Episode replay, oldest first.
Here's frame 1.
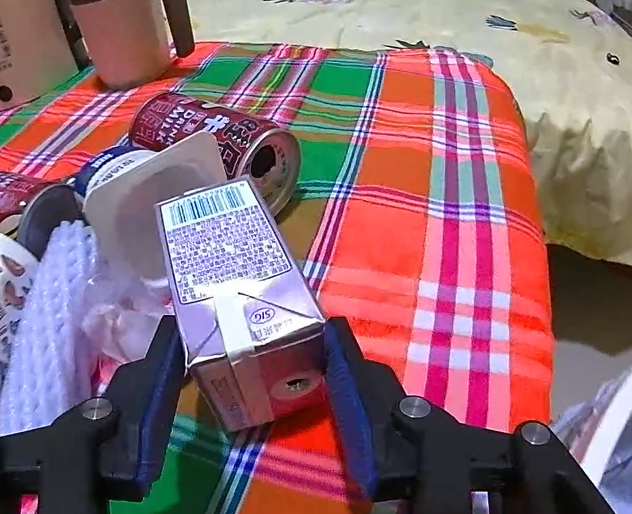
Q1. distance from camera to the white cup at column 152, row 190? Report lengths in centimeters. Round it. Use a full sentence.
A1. The white cup at column 152, row 190 appears at a camera distance of 15 cm.

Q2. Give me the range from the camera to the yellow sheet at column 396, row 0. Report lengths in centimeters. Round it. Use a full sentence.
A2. The distance from the camera to the yellow sheet at column 396, row 0 is 77 cm.

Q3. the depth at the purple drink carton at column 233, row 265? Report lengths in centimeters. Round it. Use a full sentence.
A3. The purple drink carton at column 233, row 265 sits 12 cm from the camera.

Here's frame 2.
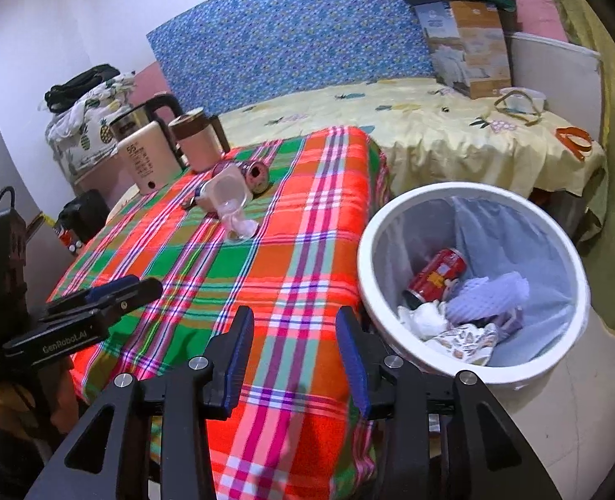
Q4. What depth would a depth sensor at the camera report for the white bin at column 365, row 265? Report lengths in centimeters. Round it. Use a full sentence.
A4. Relative to the camera, the white bin at column 365, row 265 sits at a depth of 22 cm.

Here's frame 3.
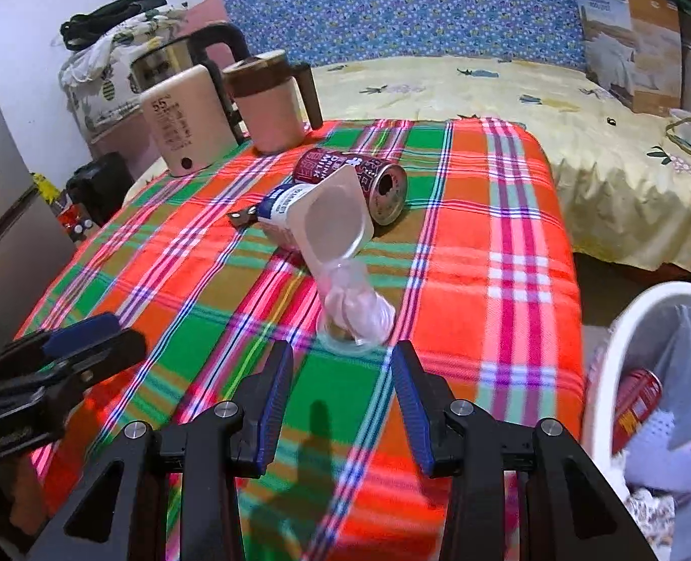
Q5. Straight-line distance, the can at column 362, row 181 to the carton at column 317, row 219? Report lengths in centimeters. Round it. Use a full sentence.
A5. Going straight from the can at column 362, row 181 to the carton at column 317, row 219 covers 5 cm.

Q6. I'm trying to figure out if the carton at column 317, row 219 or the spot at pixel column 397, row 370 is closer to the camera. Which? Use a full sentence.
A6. Looking at the carton at column 317, row 219 and the spot at pixel column 397, row 370, what sits nearer the lens is the spot at pixel column 397, row 370.

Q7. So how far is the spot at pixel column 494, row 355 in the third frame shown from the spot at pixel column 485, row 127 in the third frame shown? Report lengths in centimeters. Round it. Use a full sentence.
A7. The distance from the spot at pixel column 494, row 355 in the third frame shown to the spot at pixel column 485, row 127 in the third frame shown is 32 cm.

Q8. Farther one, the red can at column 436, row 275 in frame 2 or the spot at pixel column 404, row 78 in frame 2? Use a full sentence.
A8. Seen from the camera, of the red can at column 436, row 275 in frame 2 and the spot at pixel column 404, row 78 in frame 2 the further one is the spot at pixel column 404, row 78 in frame 2.

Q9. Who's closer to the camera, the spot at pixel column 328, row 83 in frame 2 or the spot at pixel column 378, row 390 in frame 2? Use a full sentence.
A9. Weighing the spot at pixel column 328, row 83 in frame 2 against the spot at pixel column 378, row 390 in frame 2 for camera distance, the nearer is the spot at pixel column 378, row 390 in frame 2.

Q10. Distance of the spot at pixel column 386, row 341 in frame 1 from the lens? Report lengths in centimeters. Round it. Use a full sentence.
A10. In camera coordinates, the spot at pixel column 386, row 341 in frame 1 has a depth of 16 cm.

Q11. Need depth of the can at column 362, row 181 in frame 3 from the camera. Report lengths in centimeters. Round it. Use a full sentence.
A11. The distance from the camera to the can at column 362, row 181 in frame 3 is 21 cm.

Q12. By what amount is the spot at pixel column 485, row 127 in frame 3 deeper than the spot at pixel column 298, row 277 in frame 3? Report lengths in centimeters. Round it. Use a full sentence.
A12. Relative to the camera, the spot at pixel column 485, row 127 in frame 3 is deeper than the spot at pixel column 298, row 277 in frame 3 by 12 cm.

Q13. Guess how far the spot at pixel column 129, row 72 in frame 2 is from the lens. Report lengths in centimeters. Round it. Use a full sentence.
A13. The camera sees the spot at pixel column 129, row 72 in frame 2 at a depth of 91 cm.

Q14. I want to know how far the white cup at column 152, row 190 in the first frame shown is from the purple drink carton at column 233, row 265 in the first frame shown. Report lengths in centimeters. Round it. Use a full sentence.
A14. A string stretched from the white cup at column 152, row 190 in the first frame shown to the purple drink carton at column 233, row 265 in the first frame shown would measure 5 cm.

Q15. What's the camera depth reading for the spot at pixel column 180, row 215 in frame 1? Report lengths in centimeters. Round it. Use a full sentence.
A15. In camera coordinates, the spot at pixel column 180, row 215 in frame 1 has a depth of 14 cm.

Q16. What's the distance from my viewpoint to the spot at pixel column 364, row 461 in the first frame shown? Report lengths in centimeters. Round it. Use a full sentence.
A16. The depth of the spot at pixel column 364, row 461 in the first frame shown is 8 cm.

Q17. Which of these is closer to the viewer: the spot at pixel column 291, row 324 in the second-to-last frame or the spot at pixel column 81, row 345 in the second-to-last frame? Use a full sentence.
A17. Weighing the spot at pixel column 291, row 324 in the second-to-last frame against the spot at pixel column 81, row 345 in the second-to-last frame for camera distance, the nearer is the spot at pixel column 81, row 345 in the second-to-last frame.

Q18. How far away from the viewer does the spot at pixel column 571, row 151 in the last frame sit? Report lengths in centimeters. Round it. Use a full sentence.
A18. The spot at pixel column 571, row 151 in the last frame appears at a camera distance of 40 cm.

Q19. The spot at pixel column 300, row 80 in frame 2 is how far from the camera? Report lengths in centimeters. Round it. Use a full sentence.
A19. The camera's distance to the spot at pixel column 300, row 80 in frame 2 comes out to 128 cm.

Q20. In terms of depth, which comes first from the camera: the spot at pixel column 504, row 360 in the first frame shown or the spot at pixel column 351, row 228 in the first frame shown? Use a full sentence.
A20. When the spot at pixel column 504, row 360 in the first frame shown and the spot at pixel column 351, row 228 in the first frame shown are compared by distance to the camera, the closer is the spot at pixel column 504, row 360 in the first frame shown.

